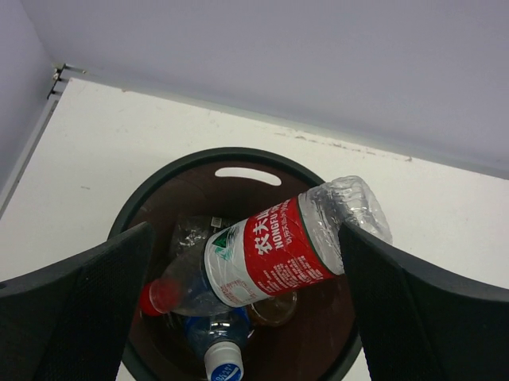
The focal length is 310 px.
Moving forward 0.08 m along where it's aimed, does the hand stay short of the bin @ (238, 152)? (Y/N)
Y

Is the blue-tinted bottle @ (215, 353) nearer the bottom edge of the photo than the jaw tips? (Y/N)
Y

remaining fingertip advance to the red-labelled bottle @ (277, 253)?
0.9 in

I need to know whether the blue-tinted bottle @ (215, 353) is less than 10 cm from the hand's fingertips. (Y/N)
N

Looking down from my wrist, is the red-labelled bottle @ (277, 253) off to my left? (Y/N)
N

